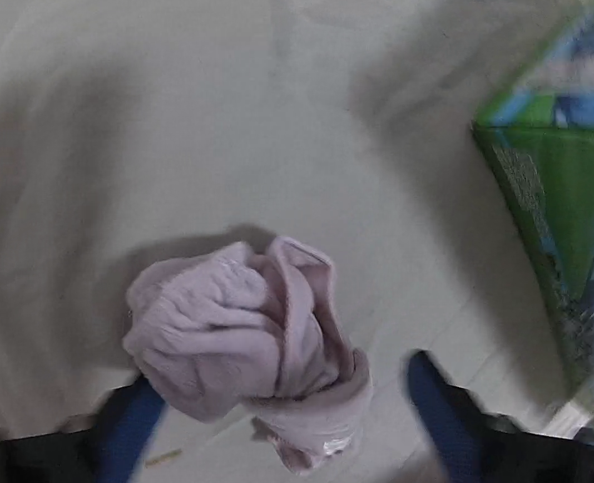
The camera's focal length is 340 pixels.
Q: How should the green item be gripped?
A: Gently, by its sides, without crushing it
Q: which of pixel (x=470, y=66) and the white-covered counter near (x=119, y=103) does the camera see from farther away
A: Pixel (x=470, y=66).
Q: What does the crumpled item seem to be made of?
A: It seems to be made of soft, plush fabric.
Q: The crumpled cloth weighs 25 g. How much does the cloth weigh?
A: 25 g
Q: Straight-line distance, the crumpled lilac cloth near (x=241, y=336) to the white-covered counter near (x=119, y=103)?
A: 3 inches.
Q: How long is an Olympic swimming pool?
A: An Olympic swimming pool is 50 metres long.
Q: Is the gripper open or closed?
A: Open
